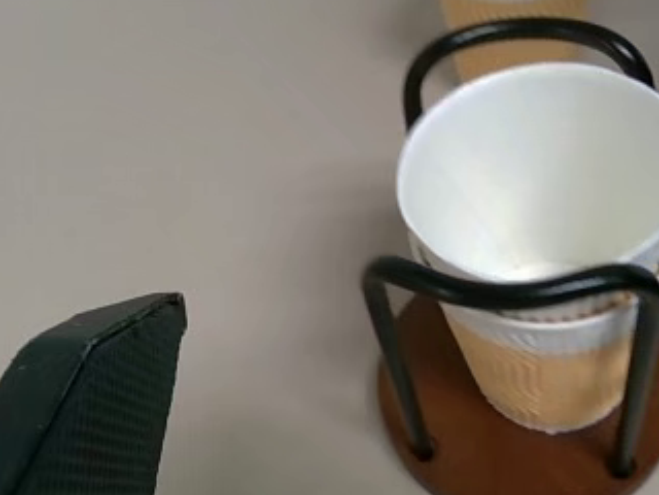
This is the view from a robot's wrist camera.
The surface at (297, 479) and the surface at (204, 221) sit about 128 millimetres from each other.
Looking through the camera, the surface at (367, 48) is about 399 millimetres away.
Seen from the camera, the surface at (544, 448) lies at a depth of 261 millimetres.
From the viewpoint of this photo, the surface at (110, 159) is 393 millimetres away.
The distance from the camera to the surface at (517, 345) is 209 millimetres.
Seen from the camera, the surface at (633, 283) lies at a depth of 176 millimetres.
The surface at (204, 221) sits 358 millimetres from the camera.
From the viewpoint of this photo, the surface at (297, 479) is 280 millimetres away.
